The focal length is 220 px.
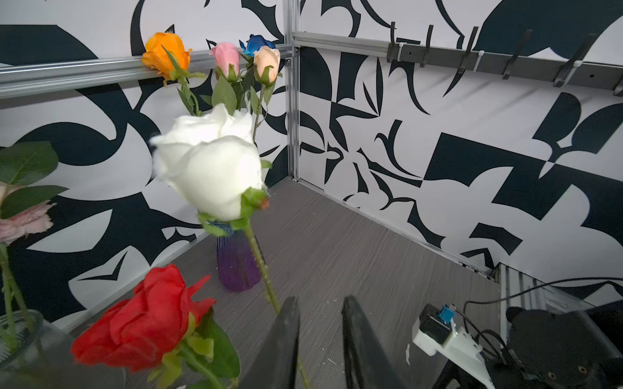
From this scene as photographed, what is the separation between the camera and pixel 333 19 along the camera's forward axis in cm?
58.1

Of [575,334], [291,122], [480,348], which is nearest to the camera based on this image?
[575,334]

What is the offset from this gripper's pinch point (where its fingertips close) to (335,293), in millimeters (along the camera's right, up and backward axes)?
(38, -187, -419)

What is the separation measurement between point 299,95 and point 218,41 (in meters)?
0.30

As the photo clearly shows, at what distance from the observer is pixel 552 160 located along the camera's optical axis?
17.70 inches

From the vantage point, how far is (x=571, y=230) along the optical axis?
482 millimetres

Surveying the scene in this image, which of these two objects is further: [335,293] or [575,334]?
[335,293]

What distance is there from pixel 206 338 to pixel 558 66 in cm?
62.2

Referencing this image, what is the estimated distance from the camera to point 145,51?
40.6 centimetres

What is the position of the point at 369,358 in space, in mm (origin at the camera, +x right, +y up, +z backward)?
(14, -45, -61)

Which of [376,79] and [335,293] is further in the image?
[376,79]

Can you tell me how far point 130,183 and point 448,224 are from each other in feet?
2.66

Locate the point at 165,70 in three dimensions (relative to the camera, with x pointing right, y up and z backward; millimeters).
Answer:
(-268, 188, -377)

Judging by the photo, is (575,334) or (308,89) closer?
(575,334)

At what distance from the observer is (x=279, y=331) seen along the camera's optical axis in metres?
0.07

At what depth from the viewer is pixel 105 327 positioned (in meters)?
0.14

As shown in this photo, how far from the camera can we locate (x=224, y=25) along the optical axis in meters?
0.50

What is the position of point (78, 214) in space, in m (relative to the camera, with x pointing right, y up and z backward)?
(-0.455, -0.050, -0.410)

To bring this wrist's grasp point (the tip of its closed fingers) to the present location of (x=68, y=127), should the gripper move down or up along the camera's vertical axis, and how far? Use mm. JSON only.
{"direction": "up", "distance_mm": 141}

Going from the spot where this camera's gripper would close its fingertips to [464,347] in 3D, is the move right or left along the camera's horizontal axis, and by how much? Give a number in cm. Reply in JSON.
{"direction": "right", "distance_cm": 18.3}

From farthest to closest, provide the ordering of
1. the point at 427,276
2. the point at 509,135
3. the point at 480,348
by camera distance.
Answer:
the point at 427,276 → the point at 509,135 → the point at 480,348

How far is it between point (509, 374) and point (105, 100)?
707mm

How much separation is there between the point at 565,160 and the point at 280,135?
0.74 m

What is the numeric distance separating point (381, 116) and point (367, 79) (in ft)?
0.33

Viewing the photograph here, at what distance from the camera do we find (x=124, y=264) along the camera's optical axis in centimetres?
50.1

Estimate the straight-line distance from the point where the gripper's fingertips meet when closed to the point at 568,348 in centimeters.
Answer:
25.9

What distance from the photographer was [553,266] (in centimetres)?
53.5
